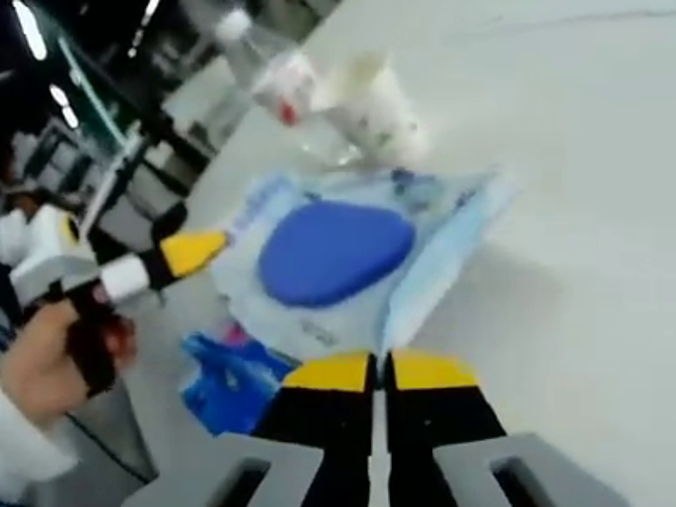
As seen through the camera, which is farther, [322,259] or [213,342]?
[213,342]

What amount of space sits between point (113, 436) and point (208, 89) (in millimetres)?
1946

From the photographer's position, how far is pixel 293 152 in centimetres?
43.1

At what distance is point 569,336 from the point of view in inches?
5.73

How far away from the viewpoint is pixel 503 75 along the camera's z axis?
25.4 cm

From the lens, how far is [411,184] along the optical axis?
0.611ft

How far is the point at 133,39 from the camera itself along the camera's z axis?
3.626m

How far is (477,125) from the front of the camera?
0.250 m

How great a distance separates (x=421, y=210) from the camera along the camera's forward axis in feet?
0.547

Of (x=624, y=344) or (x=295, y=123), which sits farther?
(x=295, y=123)

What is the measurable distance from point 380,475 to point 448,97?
0.297 metres

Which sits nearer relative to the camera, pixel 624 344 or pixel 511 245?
pixel 624 344

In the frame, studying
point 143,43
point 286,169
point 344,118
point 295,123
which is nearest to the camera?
point 344,118

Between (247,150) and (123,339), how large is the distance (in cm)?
38.8

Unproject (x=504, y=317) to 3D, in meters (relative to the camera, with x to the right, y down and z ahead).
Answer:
(0.086, 0.036, 0.174)

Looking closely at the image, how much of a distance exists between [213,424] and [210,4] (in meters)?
5.101

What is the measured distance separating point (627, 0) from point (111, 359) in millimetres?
542

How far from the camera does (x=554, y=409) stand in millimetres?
135

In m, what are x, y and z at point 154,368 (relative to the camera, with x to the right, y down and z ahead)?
(-0.235, 0.156, 0.406)

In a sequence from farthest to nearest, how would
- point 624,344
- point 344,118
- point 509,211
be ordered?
point 344,118, point 509,211, point 624,344

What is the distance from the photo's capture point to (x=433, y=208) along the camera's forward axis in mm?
160

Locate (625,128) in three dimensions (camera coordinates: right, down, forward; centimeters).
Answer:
(17.8, -6.9, 16.0)

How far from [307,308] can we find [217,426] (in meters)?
0.138
